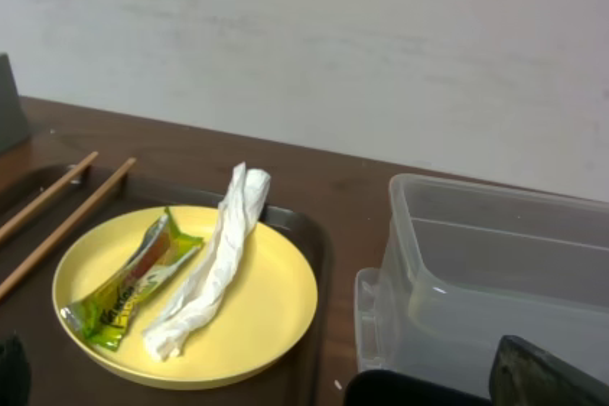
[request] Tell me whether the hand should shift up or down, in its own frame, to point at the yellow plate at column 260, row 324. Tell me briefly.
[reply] Go down.
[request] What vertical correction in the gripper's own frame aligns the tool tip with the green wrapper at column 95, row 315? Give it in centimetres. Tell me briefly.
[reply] The gripper should go 11.7 cm down.
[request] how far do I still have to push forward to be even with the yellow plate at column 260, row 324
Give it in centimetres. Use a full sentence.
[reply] Along the gripper's pointing direction, the yellow plate at column 260, row 324 lies ahead of the fingertips by 19.0 cm.
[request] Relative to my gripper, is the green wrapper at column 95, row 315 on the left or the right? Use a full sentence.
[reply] With the gripper as reference, the green wrapper at column 95, row 315 sits to the left.
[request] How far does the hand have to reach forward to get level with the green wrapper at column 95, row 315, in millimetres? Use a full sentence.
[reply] The gripper's remaining advance to be level with the green wrapper at column 95, row 315 is 169 mm.
